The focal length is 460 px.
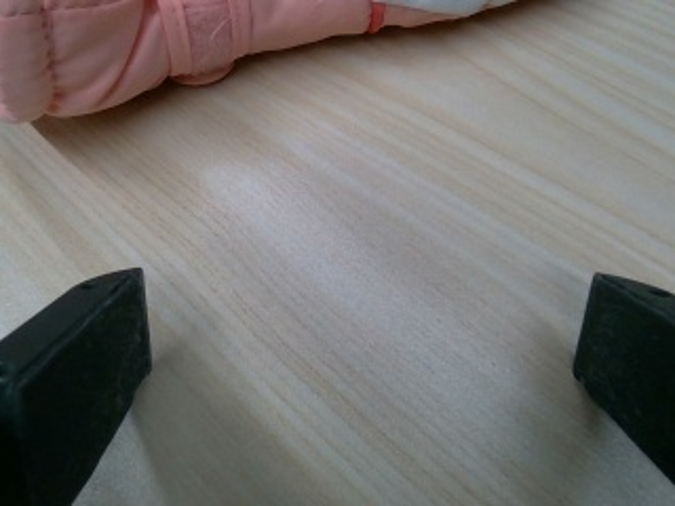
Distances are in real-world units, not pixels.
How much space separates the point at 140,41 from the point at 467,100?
90mm

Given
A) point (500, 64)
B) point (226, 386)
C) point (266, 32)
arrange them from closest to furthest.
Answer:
point (226, 386) → point (266, 32) → point (500, 64)

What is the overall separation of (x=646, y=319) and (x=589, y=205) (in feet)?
0.187

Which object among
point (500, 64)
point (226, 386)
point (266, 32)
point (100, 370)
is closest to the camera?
point (100, 370)

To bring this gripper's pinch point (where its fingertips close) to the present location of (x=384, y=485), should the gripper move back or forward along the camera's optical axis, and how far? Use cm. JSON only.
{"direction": "back", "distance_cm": 2.4}

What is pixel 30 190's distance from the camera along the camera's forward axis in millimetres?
115

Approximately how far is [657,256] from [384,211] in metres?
0.066

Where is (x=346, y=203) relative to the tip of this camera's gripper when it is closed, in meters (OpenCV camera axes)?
(-0.001, -0.021, 0.005)

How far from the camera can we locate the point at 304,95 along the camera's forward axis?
0.134 meters

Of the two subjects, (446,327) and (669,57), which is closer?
(446,327)

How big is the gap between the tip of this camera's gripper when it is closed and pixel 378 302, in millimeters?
10

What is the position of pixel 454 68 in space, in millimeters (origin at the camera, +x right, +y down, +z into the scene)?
(36, -57, 142)

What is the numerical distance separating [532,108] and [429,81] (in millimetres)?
31

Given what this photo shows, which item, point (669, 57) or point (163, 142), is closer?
point (163, 142)

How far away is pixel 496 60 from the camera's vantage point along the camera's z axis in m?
0.144

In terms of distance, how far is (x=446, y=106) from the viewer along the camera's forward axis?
134 mm

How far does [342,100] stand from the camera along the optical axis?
13.4 centimetres

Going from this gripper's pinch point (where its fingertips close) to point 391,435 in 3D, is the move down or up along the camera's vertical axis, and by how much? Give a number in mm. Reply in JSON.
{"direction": "down", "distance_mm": 28}

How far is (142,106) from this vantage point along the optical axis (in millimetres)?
130

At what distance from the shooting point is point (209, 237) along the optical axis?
111 mm

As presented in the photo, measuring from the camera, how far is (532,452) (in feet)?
0.303

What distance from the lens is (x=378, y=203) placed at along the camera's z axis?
0.387ft

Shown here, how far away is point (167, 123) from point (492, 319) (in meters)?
0.101

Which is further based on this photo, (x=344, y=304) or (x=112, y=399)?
(x=344, y=304)

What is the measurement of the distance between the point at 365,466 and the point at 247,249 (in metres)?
0.055

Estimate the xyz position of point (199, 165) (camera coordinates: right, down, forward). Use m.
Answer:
(-0.037, -0.024, 0.121)

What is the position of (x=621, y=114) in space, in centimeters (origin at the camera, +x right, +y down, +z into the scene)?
(8.2, -4.0, 13.5)
